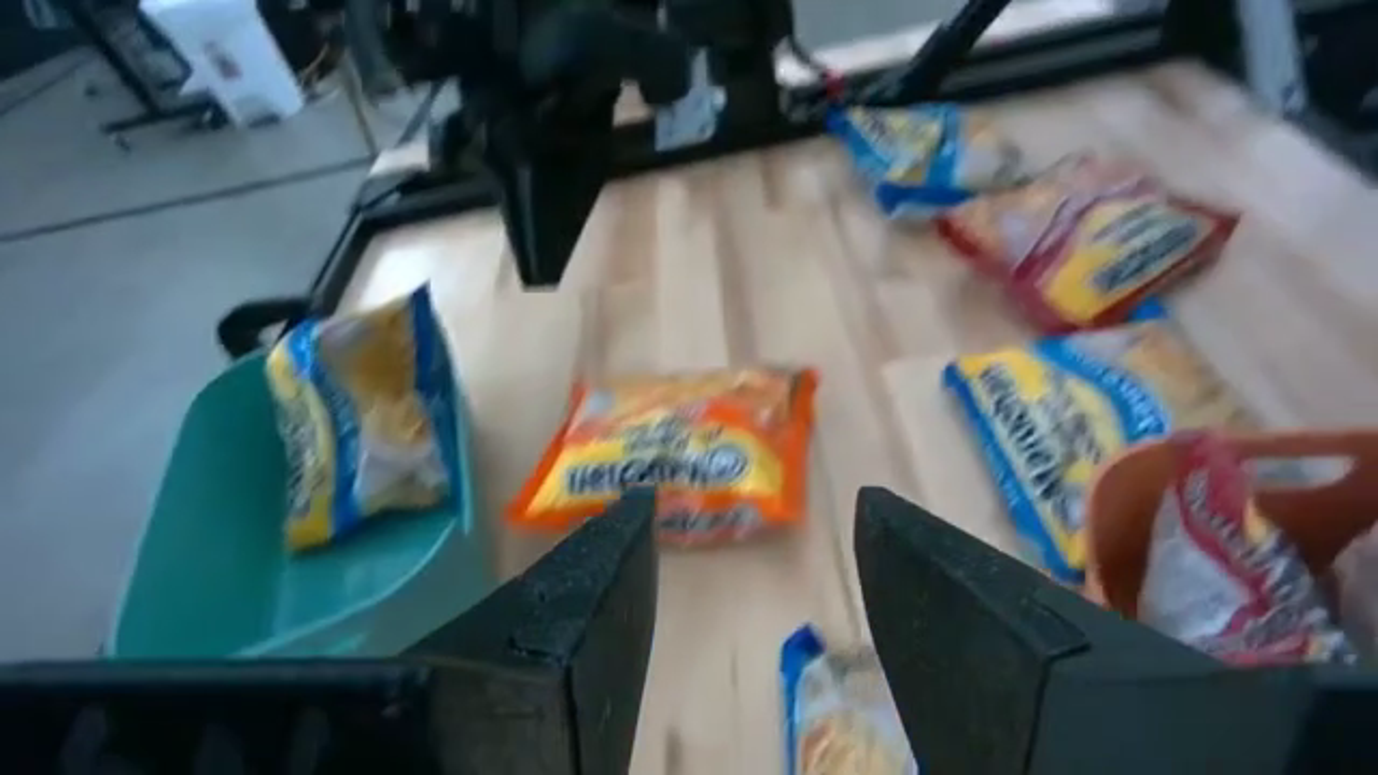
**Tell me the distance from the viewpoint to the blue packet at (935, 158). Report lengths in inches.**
That's 18.8 inches.

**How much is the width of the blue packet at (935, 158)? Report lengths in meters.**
About 0.111 meters across.

